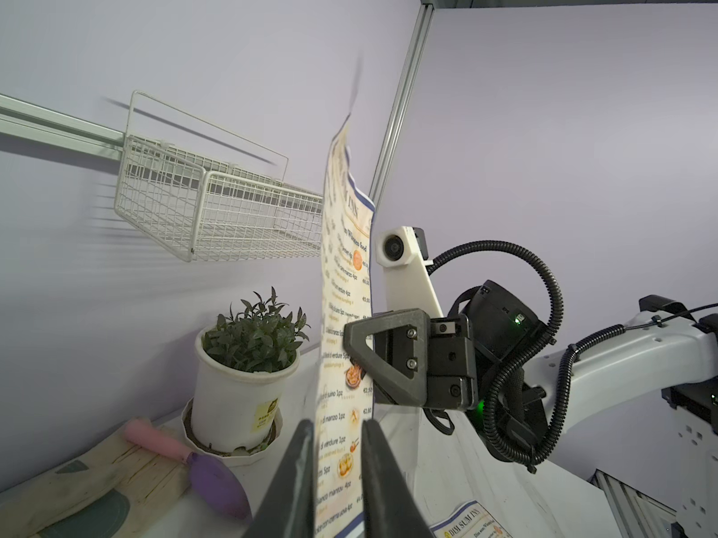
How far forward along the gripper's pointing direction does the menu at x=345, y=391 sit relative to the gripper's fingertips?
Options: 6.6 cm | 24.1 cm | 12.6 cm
6.6 cm
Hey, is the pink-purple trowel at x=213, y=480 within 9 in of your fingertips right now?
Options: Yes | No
No
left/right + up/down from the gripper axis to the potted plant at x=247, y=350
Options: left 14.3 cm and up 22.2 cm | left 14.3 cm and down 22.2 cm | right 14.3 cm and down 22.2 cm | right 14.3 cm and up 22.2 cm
left 14.3 cm and down 22.2 cm
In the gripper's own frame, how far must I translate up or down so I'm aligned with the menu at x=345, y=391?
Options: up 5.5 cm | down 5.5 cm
down 5.5 cm
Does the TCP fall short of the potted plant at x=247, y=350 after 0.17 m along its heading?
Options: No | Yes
Yes
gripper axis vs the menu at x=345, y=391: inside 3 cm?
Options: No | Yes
No
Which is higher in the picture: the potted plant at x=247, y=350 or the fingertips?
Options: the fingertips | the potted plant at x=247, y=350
the potted plant at x=247, y=350
